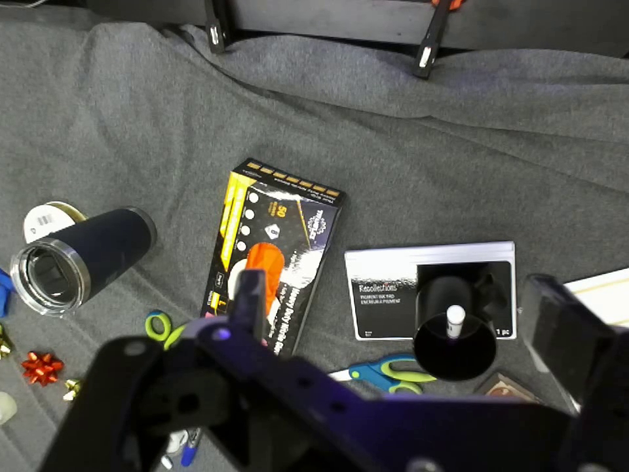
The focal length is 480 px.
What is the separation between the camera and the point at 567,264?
1.854ft

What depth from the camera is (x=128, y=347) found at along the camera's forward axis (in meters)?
0.104

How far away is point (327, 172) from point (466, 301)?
0.745ft

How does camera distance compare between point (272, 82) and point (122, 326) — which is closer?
point (272, 82)

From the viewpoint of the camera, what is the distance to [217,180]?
64.4cm

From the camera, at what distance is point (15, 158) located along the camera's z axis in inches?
28.32

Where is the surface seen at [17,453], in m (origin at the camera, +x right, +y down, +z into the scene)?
(-0.591, 0.433, 0.949)

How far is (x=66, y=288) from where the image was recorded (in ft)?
1.813

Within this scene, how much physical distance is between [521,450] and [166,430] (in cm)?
7.6

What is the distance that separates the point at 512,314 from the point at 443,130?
0.239 m

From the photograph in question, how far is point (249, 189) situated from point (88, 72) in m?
0.291

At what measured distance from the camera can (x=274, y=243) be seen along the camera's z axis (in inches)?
22.92

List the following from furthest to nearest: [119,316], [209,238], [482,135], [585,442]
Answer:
[119,316]
[209,238]
[482,135]
[585,442]

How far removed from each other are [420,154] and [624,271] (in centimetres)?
26.6

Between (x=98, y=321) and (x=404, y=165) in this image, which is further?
(x=98, y=321)

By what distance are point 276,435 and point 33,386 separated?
0.958 m

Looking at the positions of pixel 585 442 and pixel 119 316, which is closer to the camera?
pixel 585 442

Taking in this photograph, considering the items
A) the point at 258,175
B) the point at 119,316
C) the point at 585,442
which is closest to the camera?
the point at 585,442

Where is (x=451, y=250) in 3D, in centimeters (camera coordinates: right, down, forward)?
(16.5, 1.8, 58.1)

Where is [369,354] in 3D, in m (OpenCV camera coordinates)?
(0.077, 0.166, 0.670)

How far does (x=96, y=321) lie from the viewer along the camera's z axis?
78.7 centimetres

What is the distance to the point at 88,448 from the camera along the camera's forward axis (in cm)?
7.9

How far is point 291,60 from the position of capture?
54.1 centimetres
